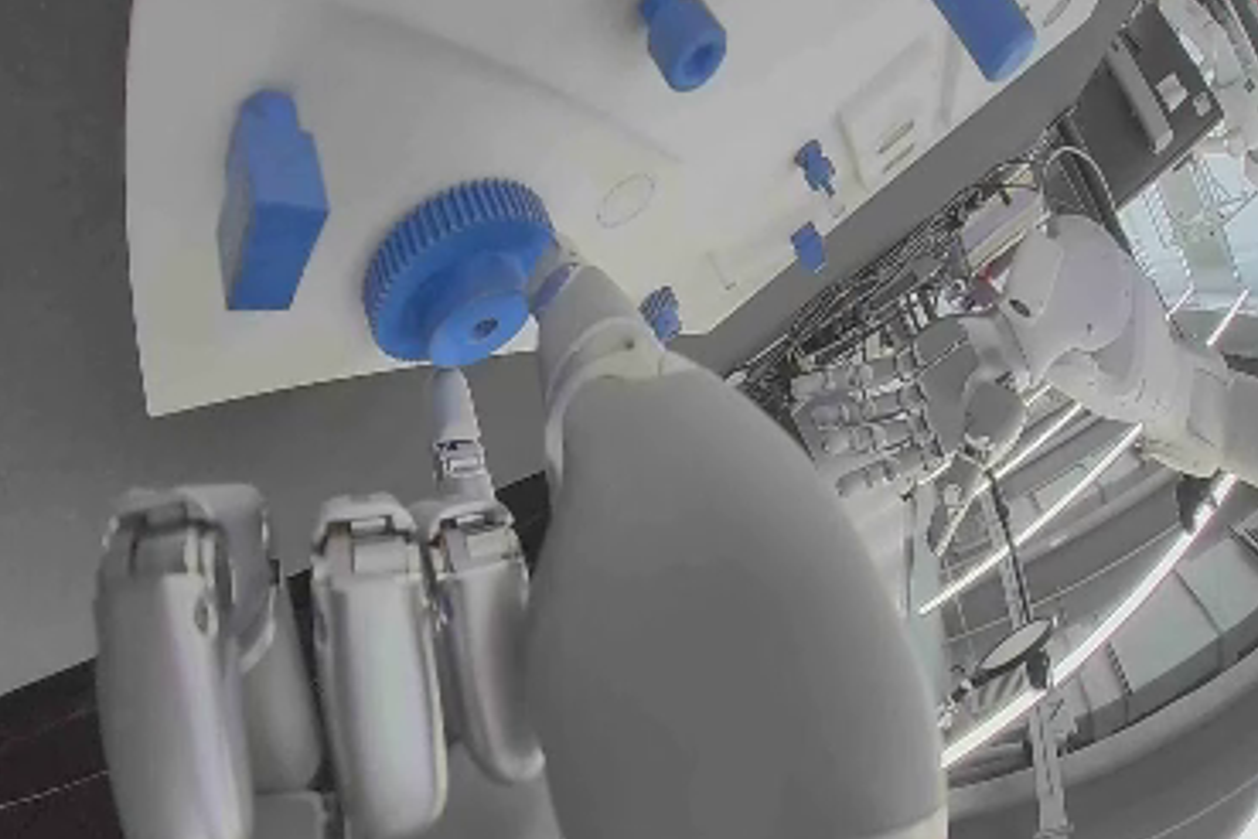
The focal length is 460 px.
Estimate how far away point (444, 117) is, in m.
0.089
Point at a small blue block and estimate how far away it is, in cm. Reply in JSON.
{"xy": [274, 196], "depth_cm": 5.4}
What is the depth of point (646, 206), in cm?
16.4
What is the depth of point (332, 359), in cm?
14.2
